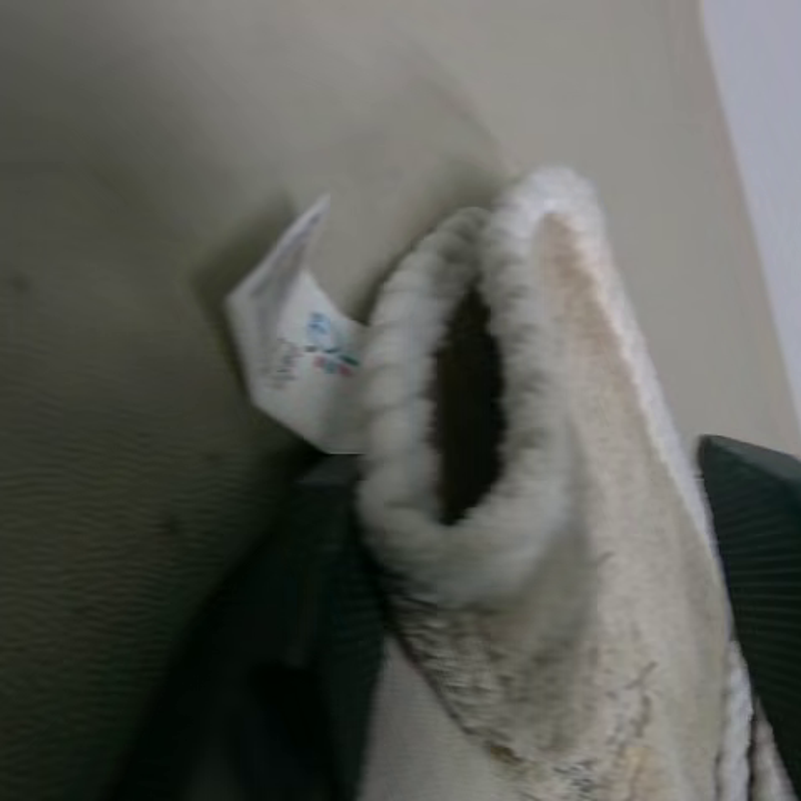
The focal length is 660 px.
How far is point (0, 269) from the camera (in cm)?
6.2
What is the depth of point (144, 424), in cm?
7.2
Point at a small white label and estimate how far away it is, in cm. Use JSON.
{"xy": [297, 342], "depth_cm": 8.4}
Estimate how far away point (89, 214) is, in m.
0.069
